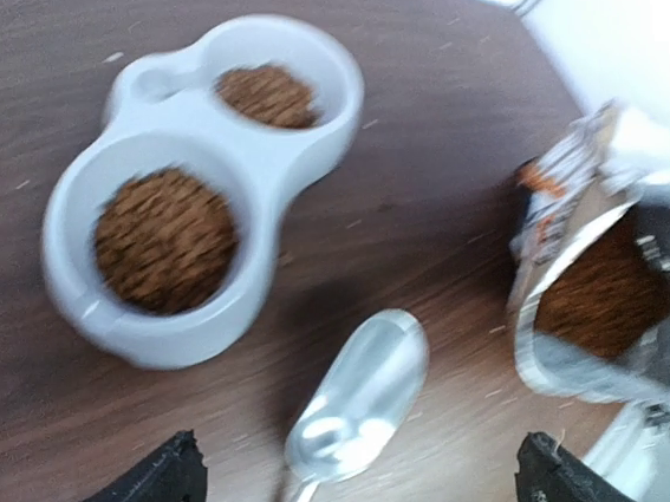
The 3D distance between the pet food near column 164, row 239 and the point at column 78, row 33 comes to 24.7 cm.
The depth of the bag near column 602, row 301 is 30.2 cm.
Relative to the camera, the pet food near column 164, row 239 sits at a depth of 23.6 cm.
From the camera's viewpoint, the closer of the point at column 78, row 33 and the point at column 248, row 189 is the point at column 248, row 189.
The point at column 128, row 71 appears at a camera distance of 24.0 cm.
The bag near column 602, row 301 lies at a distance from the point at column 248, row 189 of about 31.3 cm.
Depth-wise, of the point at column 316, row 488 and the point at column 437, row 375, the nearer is the point at column 316, row 488.
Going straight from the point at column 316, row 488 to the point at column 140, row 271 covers 18.6 cm.
